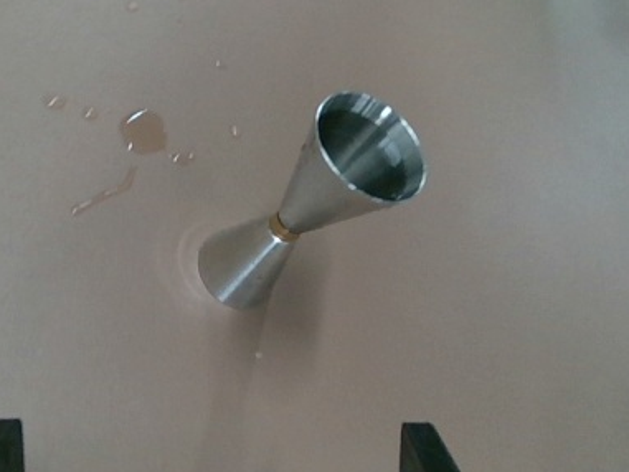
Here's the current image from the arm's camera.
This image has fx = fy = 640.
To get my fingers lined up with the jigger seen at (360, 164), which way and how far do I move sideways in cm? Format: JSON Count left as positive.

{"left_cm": -5.2}

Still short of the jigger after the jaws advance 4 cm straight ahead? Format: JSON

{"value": true}

